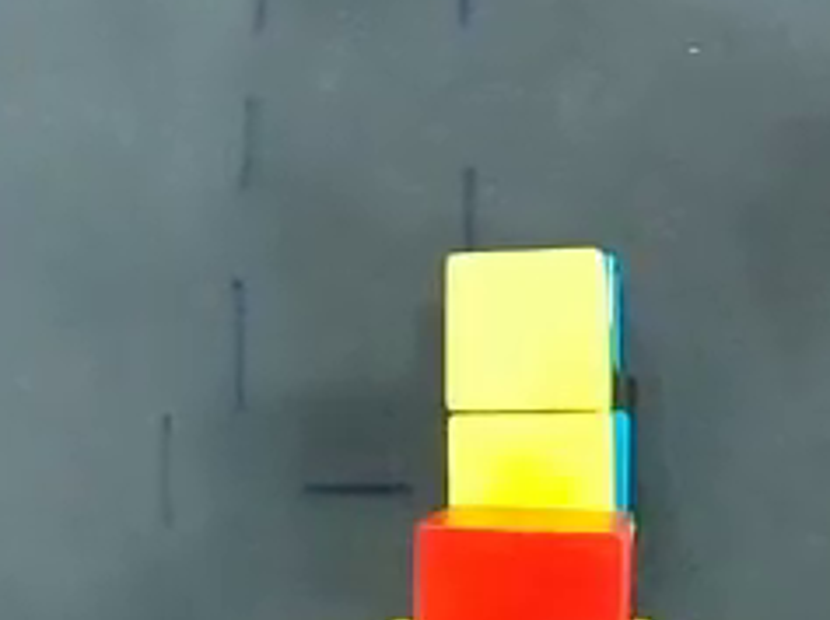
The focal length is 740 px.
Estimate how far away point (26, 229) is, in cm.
26.8
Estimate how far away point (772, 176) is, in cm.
22.3
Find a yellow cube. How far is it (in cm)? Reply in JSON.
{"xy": [527, 310], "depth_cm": 13.9}
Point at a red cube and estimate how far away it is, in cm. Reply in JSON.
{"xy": [520, 590], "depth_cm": 10.9}
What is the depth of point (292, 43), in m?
0.26
